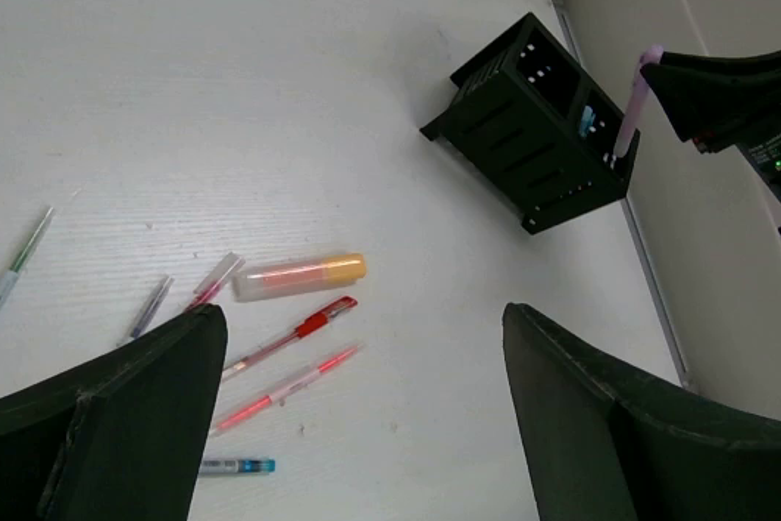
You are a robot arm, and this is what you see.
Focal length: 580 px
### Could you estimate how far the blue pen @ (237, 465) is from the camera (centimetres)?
~42.0 cm

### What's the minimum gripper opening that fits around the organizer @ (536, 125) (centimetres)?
~14.8 cm

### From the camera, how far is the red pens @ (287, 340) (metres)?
~0.472 m

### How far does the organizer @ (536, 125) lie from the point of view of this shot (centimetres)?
~56.2 cm

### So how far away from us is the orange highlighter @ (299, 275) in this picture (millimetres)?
~483 mm

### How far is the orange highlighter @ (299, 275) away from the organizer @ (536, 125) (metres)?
~0.274 m

